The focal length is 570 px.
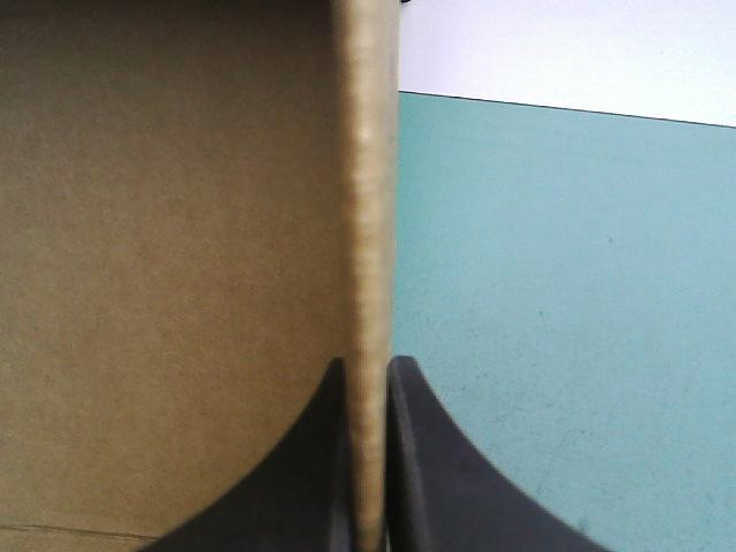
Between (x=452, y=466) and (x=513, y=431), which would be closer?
(x=452, y=466)

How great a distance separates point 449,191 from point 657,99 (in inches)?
8.63

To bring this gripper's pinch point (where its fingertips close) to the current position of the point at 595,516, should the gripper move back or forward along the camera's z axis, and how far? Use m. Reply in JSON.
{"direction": "forward", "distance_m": 0.235}

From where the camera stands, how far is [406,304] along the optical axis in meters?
0.447

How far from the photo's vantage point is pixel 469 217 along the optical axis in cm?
48.4

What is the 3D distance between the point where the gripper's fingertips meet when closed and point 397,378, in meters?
0.019

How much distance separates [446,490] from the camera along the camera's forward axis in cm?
7.3

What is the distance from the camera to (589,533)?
0.353 metres

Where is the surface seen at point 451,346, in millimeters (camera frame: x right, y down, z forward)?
(63, 73, 425)

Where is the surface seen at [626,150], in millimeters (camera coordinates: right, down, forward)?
(229, -88, 506)

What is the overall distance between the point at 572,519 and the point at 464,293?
168 millimetres

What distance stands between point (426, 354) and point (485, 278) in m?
0.080

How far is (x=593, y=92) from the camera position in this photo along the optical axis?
545 millimetres

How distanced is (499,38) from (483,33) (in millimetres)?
16

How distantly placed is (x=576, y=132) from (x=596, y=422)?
10.37 inches

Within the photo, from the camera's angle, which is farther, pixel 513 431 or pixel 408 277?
pixel 408 277

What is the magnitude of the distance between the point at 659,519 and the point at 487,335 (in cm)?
15.5

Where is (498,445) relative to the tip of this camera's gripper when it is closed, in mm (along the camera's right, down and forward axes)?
(88, 100, 263)

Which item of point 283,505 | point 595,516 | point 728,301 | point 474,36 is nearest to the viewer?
point 283,505

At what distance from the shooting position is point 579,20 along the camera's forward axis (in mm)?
545

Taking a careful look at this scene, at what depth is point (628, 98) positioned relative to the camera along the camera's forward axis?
538mm

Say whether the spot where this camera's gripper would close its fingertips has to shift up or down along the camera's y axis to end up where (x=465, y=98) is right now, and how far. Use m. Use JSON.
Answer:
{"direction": "up", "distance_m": 0.182}

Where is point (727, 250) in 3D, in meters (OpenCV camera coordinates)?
(0.280, 0.001, 0.445)

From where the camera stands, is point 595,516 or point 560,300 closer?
point 595,516

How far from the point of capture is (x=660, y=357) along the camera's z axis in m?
0.407

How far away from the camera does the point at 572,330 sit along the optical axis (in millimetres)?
423

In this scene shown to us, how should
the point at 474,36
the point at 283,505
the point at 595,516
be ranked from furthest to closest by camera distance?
the point at 474,36 → the point at 595,516 → the point at 283,505
